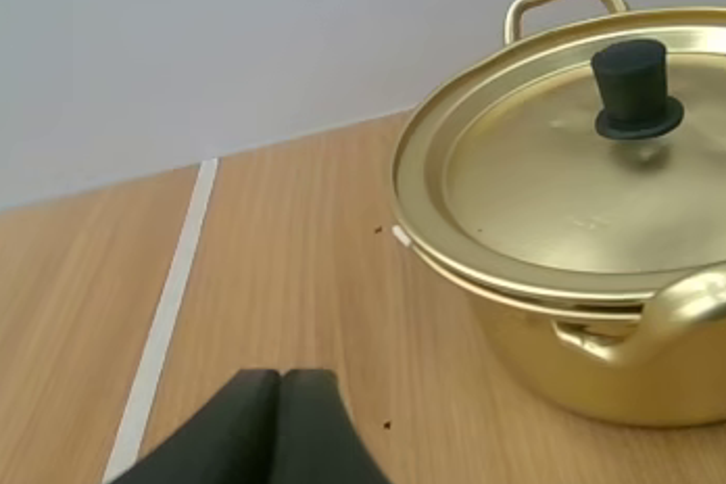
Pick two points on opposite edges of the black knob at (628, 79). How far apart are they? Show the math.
Physical size ≈ 3.2 cm
Endpoints: (619, 40), (643, 138)
Size in the image = sqrt((643 - 619)^2 + (138 - 40)^2) = 101 px
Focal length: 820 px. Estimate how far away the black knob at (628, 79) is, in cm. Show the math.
Distance from the camera = focal length * physical size / size in the image = 820 * 3.2 / 101 = 26.0 cm
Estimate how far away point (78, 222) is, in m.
0.483
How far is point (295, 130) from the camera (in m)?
0.495
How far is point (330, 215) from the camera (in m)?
0.412
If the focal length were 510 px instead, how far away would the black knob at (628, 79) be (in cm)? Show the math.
Distance from the camera = focal length * physical size / size in the image = 510 * 3.2 / 101 = 16.2 cm
